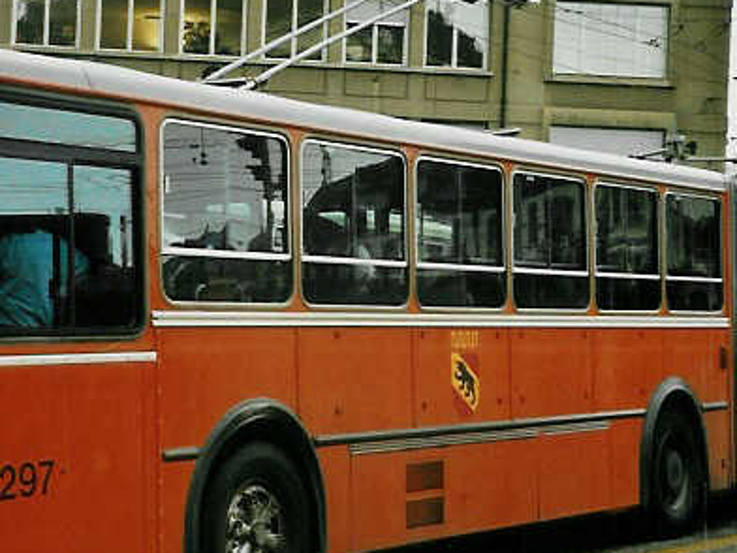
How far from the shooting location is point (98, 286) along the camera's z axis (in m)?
7.88

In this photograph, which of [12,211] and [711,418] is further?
[711,418]

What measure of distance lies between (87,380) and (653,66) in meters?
28.7

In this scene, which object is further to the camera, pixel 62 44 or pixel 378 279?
pixel 62 44

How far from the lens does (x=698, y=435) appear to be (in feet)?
45.8

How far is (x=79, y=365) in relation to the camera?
7.69 metres

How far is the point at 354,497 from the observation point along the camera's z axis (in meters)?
9.66

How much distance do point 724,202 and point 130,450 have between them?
7819mm

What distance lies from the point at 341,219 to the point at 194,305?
1392mm

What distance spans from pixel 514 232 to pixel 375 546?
8.27 ft

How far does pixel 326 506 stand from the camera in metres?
9.37

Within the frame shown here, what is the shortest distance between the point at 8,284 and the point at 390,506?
336 centimetres

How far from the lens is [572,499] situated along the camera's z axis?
12112mm

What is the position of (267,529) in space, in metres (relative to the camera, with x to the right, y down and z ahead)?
(-0.51, 1.28, 8.96)

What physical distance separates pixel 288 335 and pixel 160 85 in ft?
5.24

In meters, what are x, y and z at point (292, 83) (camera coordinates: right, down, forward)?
(-1.46, -3.70, 33.81)

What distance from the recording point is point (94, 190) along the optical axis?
7831 millimetres

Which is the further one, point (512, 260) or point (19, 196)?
point (512, 260)

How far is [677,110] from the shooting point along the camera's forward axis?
33.1 meters

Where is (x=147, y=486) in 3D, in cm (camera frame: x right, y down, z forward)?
(-101, 96, 804)

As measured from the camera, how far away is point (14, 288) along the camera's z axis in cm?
737

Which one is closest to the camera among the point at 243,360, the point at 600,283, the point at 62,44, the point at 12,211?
the point at 12,211

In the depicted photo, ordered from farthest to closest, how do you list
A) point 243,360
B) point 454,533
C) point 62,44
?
point 62,44 → point 454,533 → point 243,360
